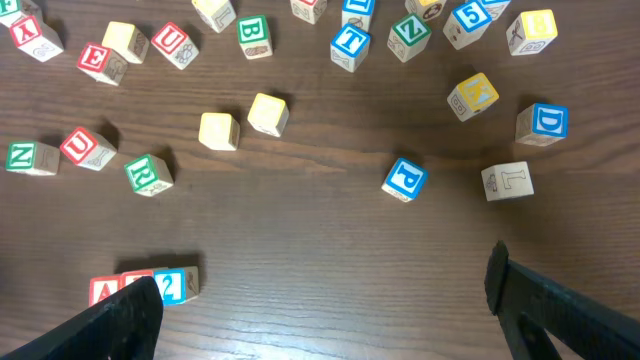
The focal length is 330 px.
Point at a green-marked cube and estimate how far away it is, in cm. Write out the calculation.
Position in the image: (147, 170)
Edges: (140, 158), (157, 193)
Apparent size = √((157 − 140)² + (193 − 158)²) = 39 px
True size ≈ 3.8 cm
Depth = focal length × true size ÷ apparent size = 330 × 3.8 ÷ 39 = 32.2 cm
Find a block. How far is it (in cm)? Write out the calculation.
Position in the image: (507, 183)
Edges: (504, 164), (510, 197)
Apparent size = √((510 − 504)² + (197 − 164)²) = 34 px
True size ≈ 3.0 cm
Depth = focal length × true size ÷ apparent size = 330 × 3.0 ÷ 34 = 29.1 cm
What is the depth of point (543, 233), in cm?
31.0
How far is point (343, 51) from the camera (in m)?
0.32
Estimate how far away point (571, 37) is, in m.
0.35
